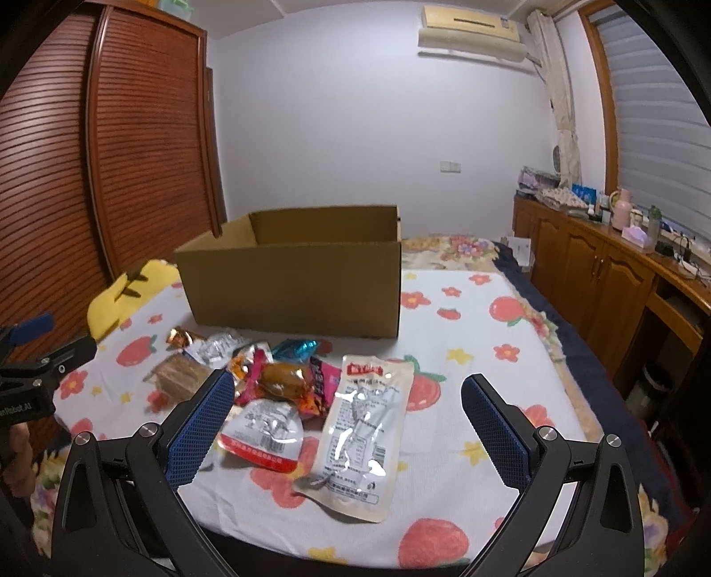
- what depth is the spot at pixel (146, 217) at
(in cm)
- Roughly 80.6 cm
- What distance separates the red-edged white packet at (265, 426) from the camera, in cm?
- Roughly 19.7 cm
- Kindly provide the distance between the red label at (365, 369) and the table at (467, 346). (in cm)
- Roughly 12.9 cm
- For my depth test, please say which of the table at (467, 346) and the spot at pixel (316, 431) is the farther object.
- The table at (467, 346)
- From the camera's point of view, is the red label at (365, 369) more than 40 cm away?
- No
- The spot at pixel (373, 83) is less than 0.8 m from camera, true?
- No
